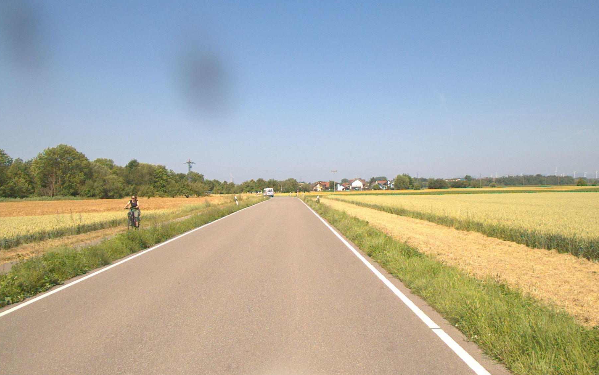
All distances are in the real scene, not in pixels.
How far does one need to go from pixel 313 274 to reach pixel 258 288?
5.54 ft

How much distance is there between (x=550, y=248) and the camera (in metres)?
16.5

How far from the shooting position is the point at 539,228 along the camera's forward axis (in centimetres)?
1776

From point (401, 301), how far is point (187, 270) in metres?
4.70

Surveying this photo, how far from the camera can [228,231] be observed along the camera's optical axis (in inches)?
777

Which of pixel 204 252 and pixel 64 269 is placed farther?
pixel 204 252

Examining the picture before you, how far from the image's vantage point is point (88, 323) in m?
6.40

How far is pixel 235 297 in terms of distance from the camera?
7449mm

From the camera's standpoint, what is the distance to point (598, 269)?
495 inches

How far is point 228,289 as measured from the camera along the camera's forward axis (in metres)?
8.15

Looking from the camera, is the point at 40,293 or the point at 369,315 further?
the point at 40,293

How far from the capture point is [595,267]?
1324 cm

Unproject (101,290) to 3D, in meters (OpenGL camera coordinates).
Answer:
(-3.17, -1.57, -8.56)

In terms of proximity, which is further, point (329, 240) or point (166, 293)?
point (329, 240)

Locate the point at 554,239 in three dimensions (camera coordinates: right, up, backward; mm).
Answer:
(7877, -1511, -16435)

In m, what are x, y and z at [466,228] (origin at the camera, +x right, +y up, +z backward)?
(7.65, -1.76, -24.38)

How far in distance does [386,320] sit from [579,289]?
5.38 meters

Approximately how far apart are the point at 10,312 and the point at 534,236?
52.2 feet

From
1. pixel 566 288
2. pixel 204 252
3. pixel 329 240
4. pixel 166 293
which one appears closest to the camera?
pixel 166 293

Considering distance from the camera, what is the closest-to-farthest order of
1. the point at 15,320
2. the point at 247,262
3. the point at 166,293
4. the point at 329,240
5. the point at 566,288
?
the point at 15,320 → the point at 166,293 → the point at 566,288 → the point at 247,262 → the point at 329,240

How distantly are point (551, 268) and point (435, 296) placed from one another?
256 inches

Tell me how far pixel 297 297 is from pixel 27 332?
3.43m

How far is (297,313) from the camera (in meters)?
6.63
